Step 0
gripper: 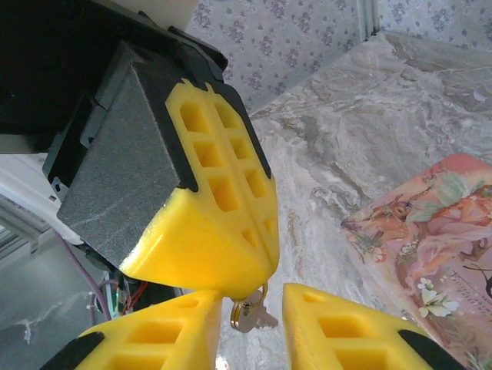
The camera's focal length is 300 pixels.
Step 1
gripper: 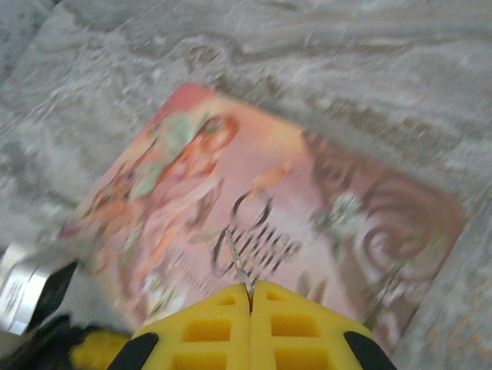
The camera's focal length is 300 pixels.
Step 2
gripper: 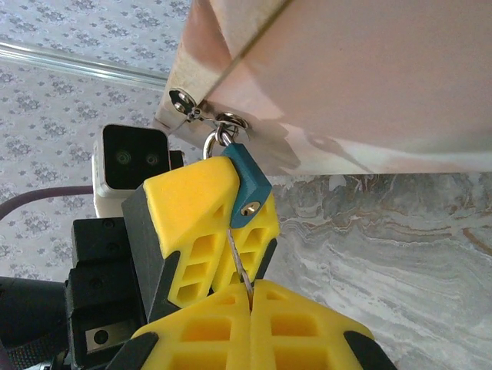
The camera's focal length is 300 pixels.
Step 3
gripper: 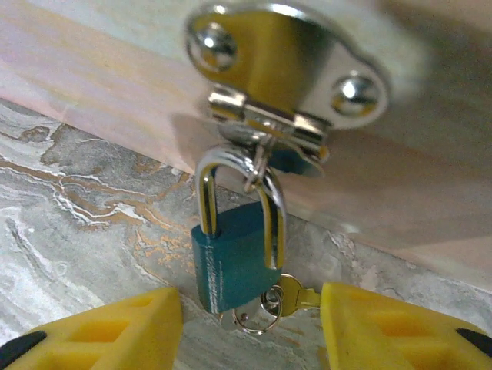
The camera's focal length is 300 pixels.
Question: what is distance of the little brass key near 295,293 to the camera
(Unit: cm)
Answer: The little brass key near 295,293 sits about 10 centimeters away.

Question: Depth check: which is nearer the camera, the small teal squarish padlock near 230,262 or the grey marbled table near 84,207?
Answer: The small teal squarish padlock is in front.

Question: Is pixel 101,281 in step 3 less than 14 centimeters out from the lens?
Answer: Yep

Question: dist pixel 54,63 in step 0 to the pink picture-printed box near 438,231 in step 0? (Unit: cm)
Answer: About 35 centimeters, straight-line.

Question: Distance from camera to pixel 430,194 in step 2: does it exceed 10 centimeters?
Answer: Yep

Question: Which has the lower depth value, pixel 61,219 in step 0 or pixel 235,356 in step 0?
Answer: Pixel 61,219 in step 0.

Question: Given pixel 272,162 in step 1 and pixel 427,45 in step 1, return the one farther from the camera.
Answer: Pixel 427,45 in step 1 is more distant.

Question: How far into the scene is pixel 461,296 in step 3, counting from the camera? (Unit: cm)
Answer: 10 centimeters.

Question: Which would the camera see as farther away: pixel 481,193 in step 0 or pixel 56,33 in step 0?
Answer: It's pixel 481,193 in step 0.

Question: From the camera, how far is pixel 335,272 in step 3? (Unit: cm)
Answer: 10 centimeters from the camera.

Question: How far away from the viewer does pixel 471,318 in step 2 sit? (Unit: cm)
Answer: The camera is 14 centimeters from pixel 471,318 in step 2.

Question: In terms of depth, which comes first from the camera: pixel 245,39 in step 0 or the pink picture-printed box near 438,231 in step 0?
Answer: The pink picture-printed box near 438,231 in step 0 is nearer the lens.

